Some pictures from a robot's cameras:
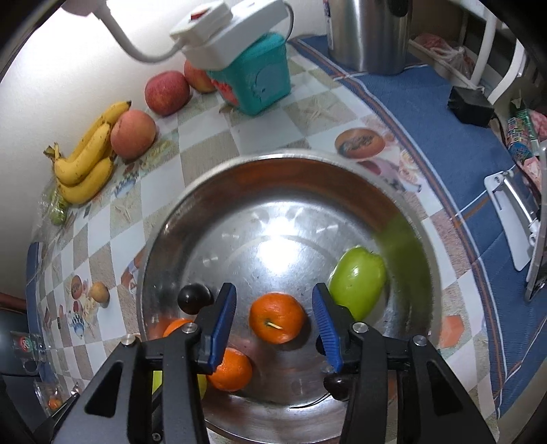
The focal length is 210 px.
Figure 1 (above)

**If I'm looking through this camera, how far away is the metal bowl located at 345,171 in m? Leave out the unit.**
0.141

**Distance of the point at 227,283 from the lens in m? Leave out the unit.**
0.117

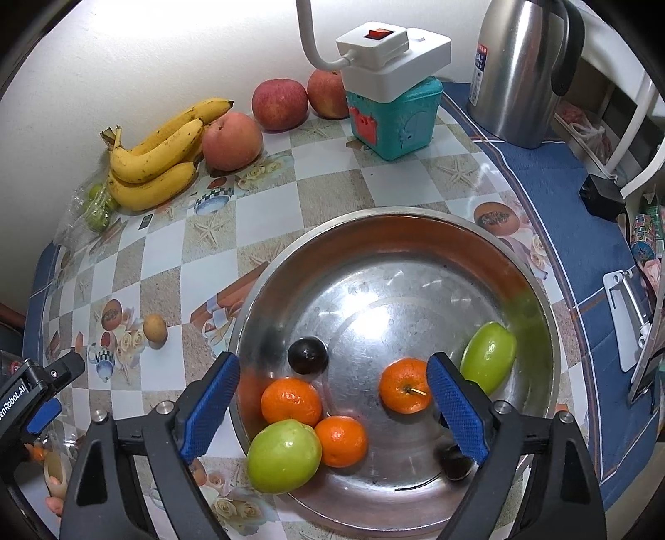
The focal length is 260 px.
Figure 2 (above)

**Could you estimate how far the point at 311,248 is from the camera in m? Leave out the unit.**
0.184

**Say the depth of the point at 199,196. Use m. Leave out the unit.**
0.263

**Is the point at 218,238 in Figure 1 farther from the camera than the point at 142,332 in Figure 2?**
nope

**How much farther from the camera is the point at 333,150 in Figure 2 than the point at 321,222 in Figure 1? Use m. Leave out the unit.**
0.091

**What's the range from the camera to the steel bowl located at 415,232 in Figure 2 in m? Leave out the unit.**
0.184

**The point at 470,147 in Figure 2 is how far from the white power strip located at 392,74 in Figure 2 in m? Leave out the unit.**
0.157

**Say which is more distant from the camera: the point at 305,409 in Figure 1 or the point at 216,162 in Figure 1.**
point at 216,162 in Figure 1

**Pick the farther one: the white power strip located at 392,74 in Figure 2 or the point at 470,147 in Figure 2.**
point at 470,147 in Figure 2

